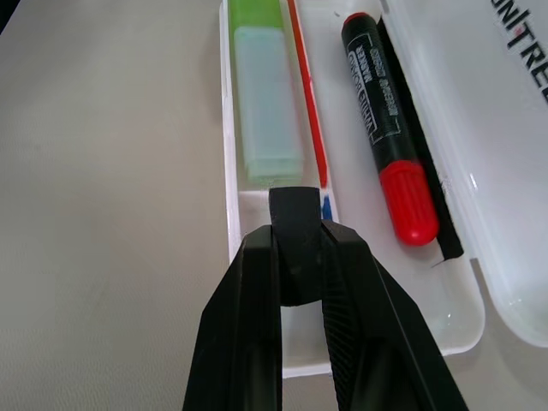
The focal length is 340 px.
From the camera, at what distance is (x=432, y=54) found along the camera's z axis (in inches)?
6.10

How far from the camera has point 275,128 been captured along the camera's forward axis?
14.7 cm

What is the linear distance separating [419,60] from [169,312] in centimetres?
16.1

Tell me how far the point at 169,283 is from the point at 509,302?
12.5 centimetres

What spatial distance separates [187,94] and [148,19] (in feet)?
0.19

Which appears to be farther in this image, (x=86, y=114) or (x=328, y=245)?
(x=86, y=114)

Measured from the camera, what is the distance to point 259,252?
7.8cm

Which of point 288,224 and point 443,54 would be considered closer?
point 288,224

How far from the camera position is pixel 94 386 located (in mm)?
119

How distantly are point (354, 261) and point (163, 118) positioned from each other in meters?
0.13

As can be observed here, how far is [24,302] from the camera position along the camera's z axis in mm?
130

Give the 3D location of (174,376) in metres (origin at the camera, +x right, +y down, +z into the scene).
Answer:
(-0.035, 0.063, 0.122)

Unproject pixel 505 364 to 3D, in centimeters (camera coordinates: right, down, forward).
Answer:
(9.0, 6.1, 12.8)

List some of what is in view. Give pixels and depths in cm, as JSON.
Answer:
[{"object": "green-capped marker", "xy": [266, 94], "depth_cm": 15.3}, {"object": "small black block", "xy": [296, 210], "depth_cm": 9.4}, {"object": "red marker", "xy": [390, 128], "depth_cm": 15.0}]

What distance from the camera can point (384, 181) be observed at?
0.15m

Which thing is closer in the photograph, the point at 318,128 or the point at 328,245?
the point at 328,245

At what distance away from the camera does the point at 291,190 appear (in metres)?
0.10

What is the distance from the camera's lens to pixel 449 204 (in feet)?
0.45
